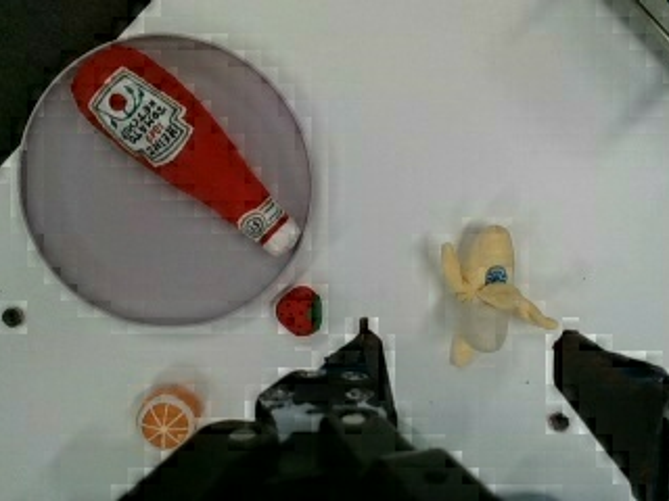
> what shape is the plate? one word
Round
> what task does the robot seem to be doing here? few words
Picking and placing toy food
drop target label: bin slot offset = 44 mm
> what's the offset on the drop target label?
44 mm
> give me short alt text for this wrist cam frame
Toy food and a plate on a white table
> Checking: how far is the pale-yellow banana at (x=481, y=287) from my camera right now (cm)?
56.7
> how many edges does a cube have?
A cube has 12 edges.
